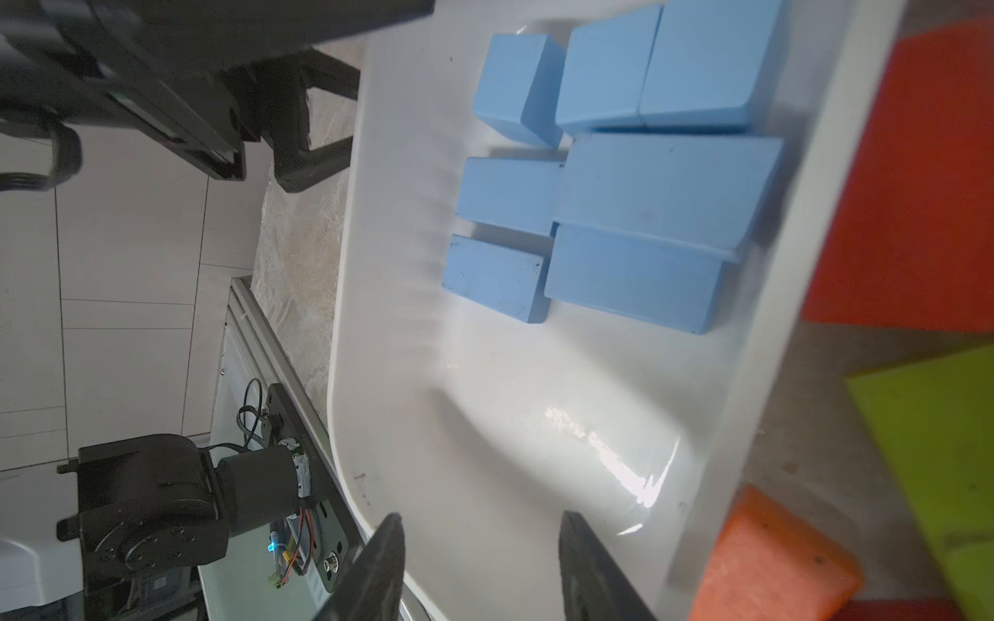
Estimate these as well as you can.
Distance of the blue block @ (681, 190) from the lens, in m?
0.11 m.
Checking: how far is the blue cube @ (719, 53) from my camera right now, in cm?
10 cm.
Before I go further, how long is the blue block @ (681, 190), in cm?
6 cm.
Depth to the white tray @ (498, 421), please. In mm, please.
189 mm.
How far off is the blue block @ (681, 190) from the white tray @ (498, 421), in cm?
13 cm.
